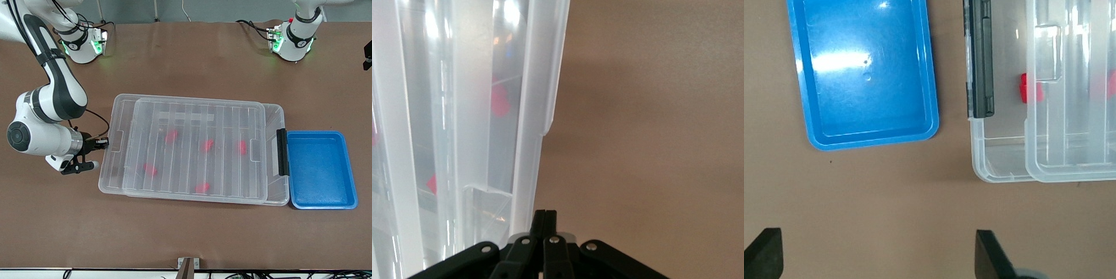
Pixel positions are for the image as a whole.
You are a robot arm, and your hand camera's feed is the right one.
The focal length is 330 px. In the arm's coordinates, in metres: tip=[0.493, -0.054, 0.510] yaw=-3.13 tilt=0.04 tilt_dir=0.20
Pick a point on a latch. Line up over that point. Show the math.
Latch: at (979, 57)
Spot straight below the gripper: (904, 131)
Gap right in the image ≈ 0.114 m
Gap up in the image ≈ 0.128 m
Image right, in the arm's axes = (cos(yaw), sin(yaw)) = (cos(-3.13), sin(-3.13)) = (-1.000, -0.012)
Image up, in the arm's axes = (-sin(yaw), cos(yaw)) = (0.012, -1.000)
Move = gap right · image right + gap up · image up = 0.114 · (-1.000, -0.012) + 0.128 · (0.012, -1.000) = (-0.112, -0.129) m
Goal = tip + move = (0.493, -0.054) + (-0.112, -0.129) = (0.381, -0.183) m
Length of the move = √((-0.112)² + (-0.129)²) = 0.171 m
Lined up already (within 0.02 m)? 0.171 ≥ 0.02, so no
